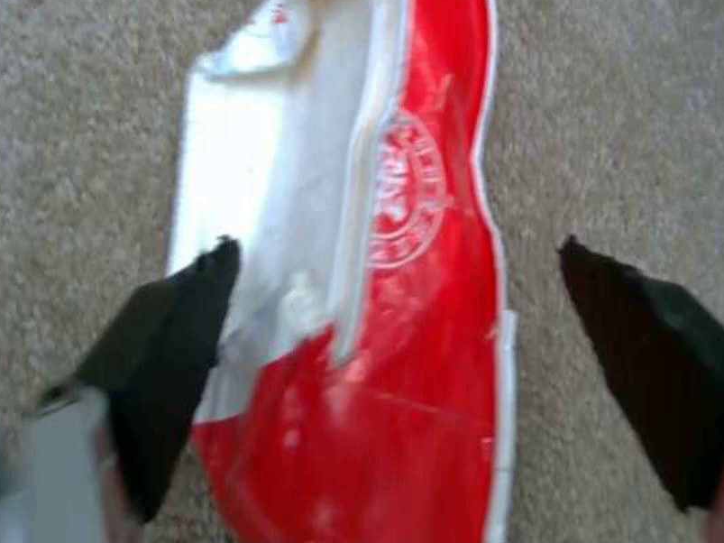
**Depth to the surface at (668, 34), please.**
23.0 cm

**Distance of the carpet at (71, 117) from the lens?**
13.6 cm

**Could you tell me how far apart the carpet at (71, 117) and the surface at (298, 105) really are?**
7.0 cm

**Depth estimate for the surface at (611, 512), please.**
14.6 cm

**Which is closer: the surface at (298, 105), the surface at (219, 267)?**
the surface at (219, 267)

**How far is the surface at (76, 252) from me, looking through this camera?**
12.6 cm

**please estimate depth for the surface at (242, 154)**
14.1 cm

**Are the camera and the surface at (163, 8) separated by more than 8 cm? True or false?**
true

